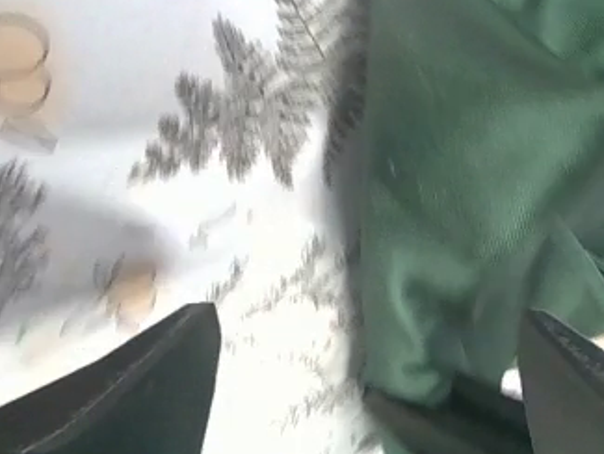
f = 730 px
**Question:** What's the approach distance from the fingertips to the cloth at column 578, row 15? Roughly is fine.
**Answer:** 8 cm

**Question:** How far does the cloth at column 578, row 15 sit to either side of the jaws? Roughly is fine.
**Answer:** Right 5 cm

